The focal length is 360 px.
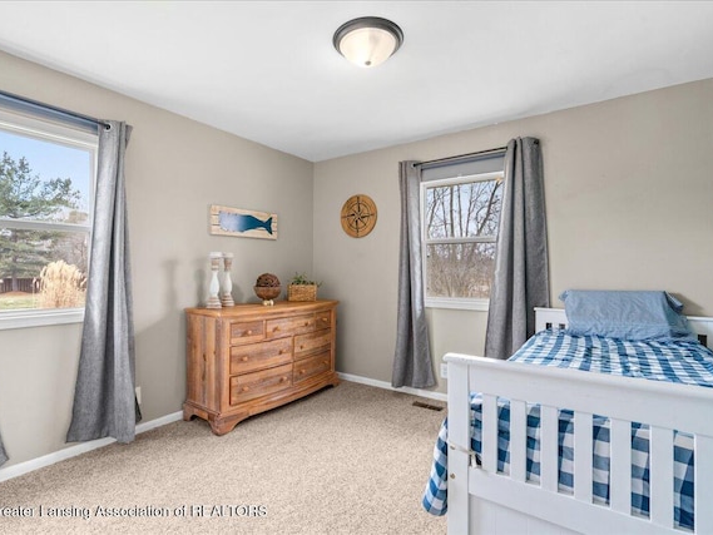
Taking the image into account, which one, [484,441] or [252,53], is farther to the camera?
[252,53]

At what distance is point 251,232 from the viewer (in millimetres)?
3340

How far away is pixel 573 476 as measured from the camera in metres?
1.08

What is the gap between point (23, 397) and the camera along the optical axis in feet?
6.55

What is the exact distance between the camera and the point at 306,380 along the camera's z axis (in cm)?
319

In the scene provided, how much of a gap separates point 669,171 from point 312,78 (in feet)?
7.77

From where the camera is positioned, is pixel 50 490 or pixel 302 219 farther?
pixel 302 219

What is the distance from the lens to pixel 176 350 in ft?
9.00

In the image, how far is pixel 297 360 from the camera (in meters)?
3.11

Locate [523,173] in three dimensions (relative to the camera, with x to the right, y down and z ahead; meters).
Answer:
(1.26, -0.71, 2.78)

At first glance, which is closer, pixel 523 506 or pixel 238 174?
pixel 523 506

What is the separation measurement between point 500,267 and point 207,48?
7.92ft

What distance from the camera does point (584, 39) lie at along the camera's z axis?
6.21ft

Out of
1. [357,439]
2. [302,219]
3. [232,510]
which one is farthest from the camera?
[302,219]

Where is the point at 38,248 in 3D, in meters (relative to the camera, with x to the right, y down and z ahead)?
(-1.91, -0.11, 2.12)

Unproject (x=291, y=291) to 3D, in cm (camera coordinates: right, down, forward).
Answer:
(-63, 23, 344)

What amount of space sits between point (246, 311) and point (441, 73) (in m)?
2.08

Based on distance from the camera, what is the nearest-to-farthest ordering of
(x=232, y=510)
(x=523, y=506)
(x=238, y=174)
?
(x=523, y=506) < (x=232, y=510) < (x=238, y=174)

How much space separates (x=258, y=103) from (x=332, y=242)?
5.47 ft

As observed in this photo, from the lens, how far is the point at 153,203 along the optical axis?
2606mm

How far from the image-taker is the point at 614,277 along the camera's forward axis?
2543 mm

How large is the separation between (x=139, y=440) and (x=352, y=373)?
1967 mm

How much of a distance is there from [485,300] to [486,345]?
1.30 feet
